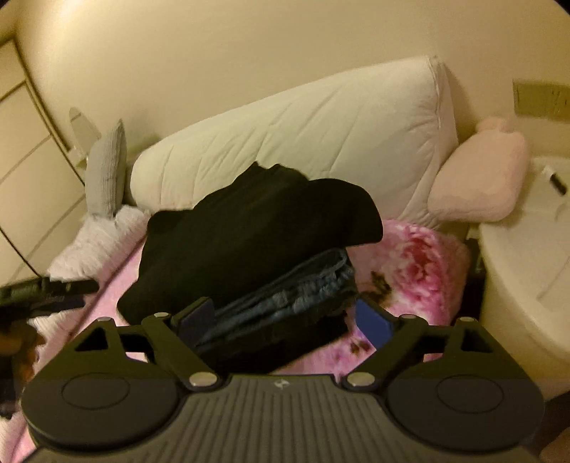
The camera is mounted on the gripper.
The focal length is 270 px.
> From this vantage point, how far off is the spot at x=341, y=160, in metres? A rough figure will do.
0.46 m
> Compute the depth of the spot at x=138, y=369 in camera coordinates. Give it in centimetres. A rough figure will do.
5 cm
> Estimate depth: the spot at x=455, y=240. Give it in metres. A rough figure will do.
0.48 m
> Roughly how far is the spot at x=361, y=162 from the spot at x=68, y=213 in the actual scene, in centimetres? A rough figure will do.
213 cm
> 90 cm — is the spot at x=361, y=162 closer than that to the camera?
Yes
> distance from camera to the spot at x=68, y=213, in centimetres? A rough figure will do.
156 cm
